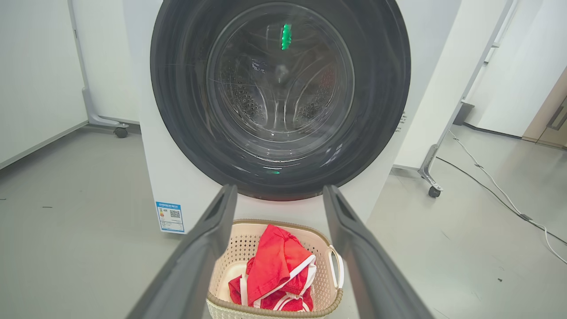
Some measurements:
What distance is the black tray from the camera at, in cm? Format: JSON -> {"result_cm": null}
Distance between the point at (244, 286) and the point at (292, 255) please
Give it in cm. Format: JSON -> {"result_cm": 12.1}
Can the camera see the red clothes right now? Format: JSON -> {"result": true}
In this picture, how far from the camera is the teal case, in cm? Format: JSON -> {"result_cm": null}
